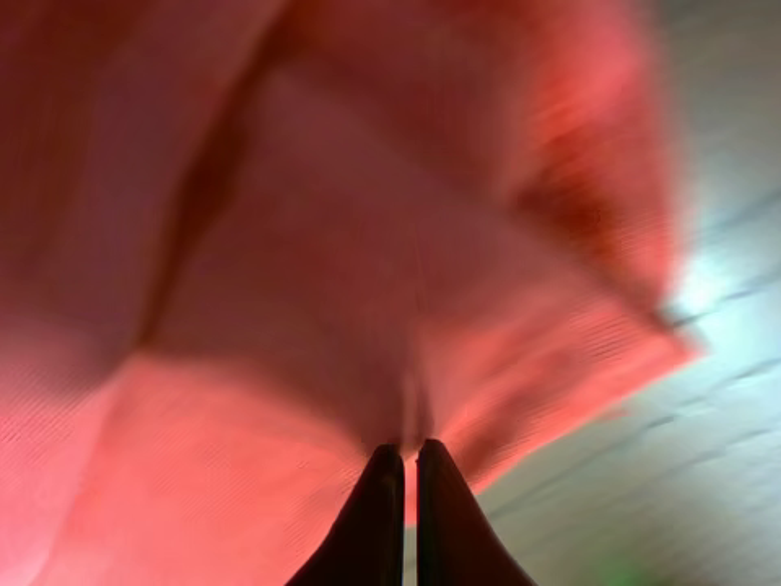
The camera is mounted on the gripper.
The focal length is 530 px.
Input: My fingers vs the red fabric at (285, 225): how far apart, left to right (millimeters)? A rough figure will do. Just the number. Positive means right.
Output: -20
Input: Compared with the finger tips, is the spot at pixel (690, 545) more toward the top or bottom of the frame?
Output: bottom
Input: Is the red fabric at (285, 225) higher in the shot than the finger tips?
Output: yes
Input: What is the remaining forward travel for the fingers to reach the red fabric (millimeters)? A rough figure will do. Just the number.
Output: 13
